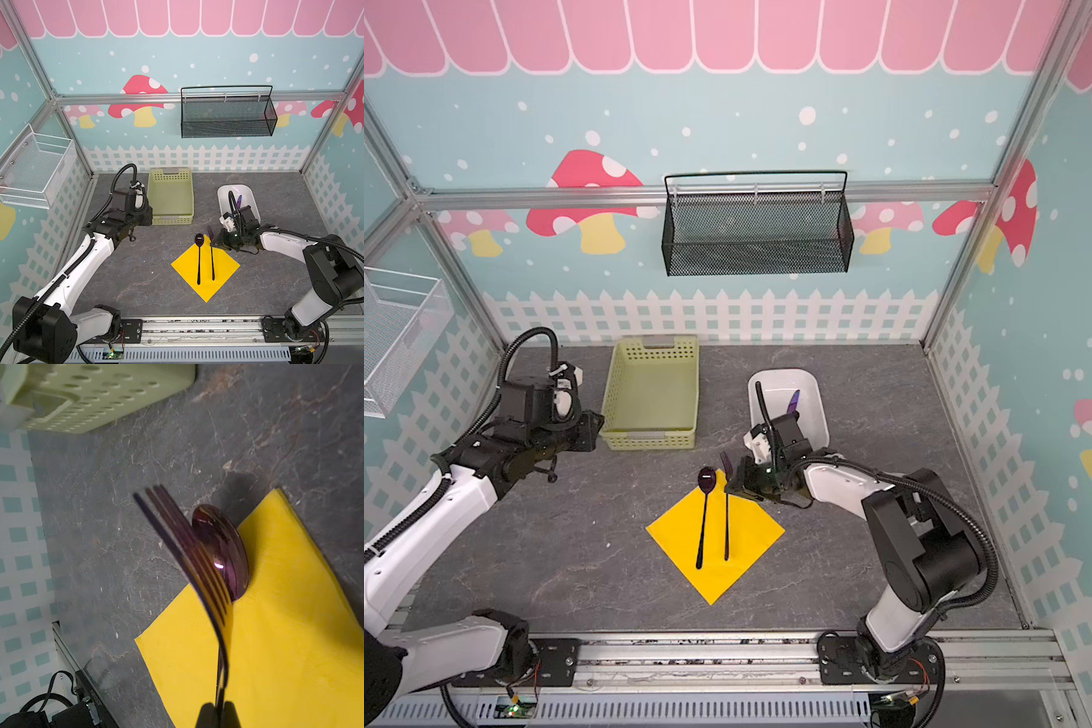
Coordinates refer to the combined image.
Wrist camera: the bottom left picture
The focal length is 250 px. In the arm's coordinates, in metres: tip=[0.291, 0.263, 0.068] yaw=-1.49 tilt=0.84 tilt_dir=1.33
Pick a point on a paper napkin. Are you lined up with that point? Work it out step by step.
Paper napkin: pixel (315, 673)
Spot straight below the gripper: (292, 663)
Offset right in the image ~ 0.012 m
Offset up in the image ~ 0.000 m
Image right, in the arm's axes = (cos(yaw), sin(yaw)) = (cos(-1.49), sin(-1.49)) = (0.081, -0.997)
Image up, in the arm's axes = (-sin(yaw), cos(yaw)) = (0.997, 0.081)
Move = offset right * image right + offset up * image up = 0.012 * (0.081, -0.997) + 0.000 * (0.997, 0.081) = (0.001, -0.012) m
Target = tip + move = (0.291, 0.263) + (0.001, -0.012) = (0.292, 0.251) m
Distance to move = sqrt(0.001**2 + (-0.012)**2) = 0.012 m
Lined up (within 0.02 m)? 0.012 < 0.02, so yes
